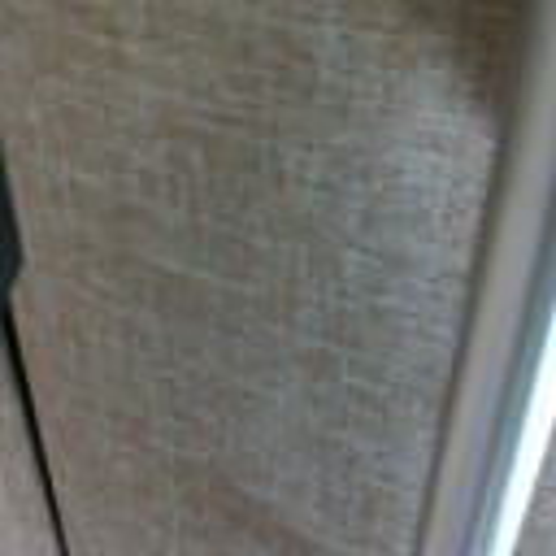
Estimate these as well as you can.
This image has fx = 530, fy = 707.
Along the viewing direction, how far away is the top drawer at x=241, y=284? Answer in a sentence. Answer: It's roughly 10.0 cm from the lens.
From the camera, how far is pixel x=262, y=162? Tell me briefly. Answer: Approximately 8.7 cm.
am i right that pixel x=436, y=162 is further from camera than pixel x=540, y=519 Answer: no
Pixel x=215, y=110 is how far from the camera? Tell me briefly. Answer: Estimated at 8.5 cm.
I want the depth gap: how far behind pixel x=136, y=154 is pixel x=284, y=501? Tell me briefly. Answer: by 3.2 cm
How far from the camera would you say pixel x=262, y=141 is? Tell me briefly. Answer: 8.5 cm, roughly.
